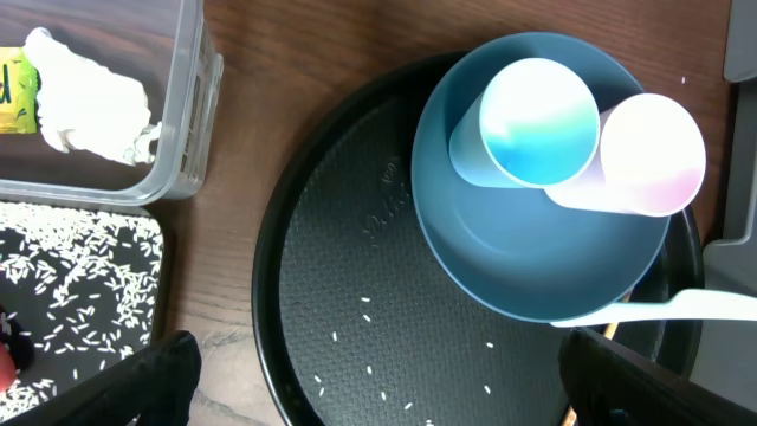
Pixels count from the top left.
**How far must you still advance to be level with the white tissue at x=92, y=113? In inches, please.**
I'd say 6.5 inches.

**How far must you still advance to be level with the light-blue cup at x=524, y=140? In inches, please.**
I'd say 7.5 inches.

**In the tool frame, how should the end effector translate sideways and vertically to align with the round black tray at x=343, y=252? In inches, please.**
Shift 1.1 inches to the left and 3.1 inches down.

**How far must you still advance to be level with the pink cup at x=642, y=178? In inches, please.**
I'd say 5.9 inches.

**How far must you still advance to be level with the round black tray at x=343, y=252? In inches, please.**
I'd say 6.7 inches.

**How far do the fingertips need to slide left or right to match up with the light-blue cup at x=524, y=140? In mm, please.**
Roughly 100 millimetres to the right.

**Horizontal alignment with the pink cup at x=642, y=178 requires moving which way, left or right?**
Hmm, right.

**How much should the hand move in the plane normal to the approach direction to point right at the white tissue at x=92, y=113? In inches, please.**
The sideways and vertical offset from the gripper's axis to the white tissue at x=92, y=113 is 7.0 inches to the left and 1.0 inches up.

